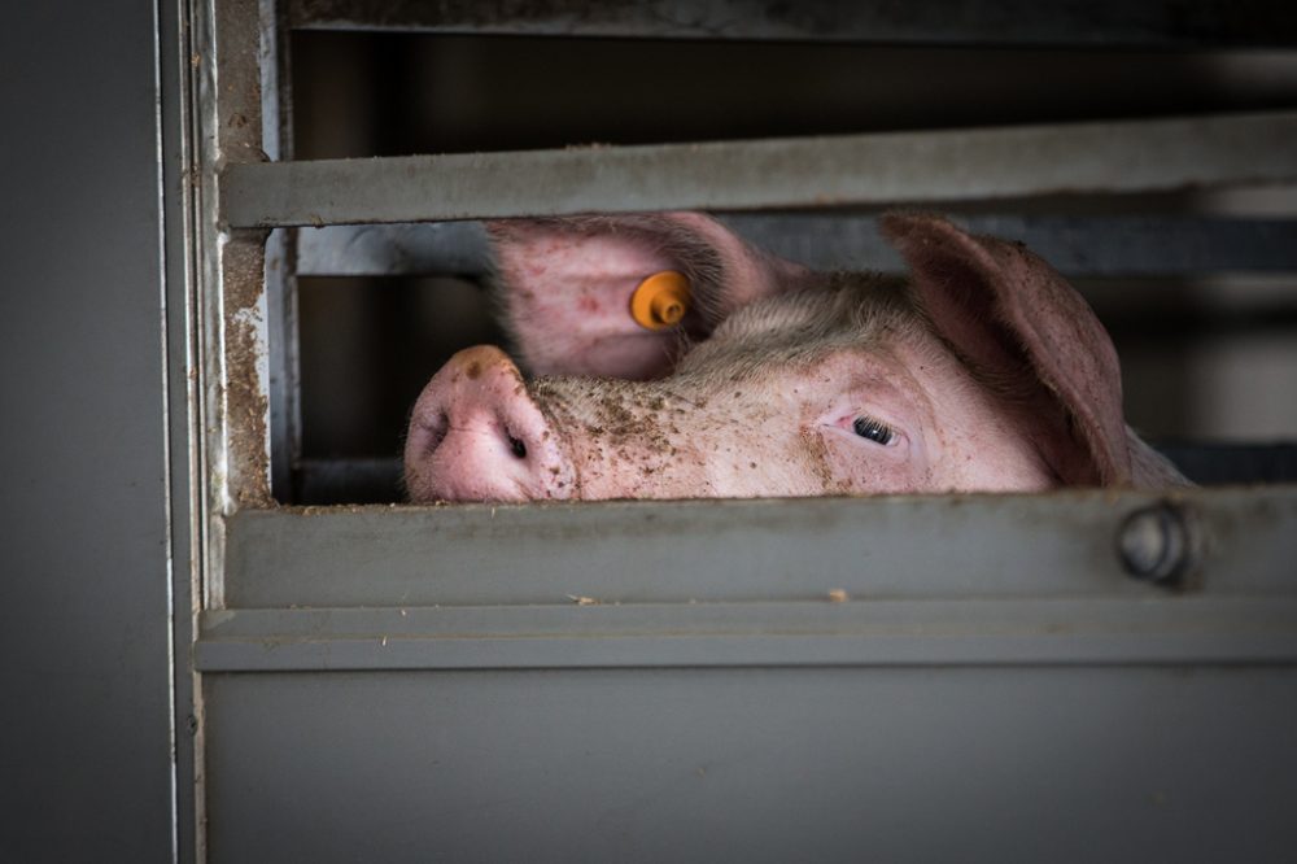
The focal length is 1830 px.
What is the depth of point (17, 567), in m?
0.80
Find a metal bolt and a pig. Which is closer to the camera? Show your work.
Metal bolt: at (1157, 544), depth ≈ 73.3 cm
Pig: at (774, 375), depth ≈ 96.7 cm
Compare the depths: 73.3 < 96.7
Closer: metal bolt
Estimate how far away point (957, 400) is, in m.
0.99
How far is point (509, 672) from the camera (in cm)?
77.2
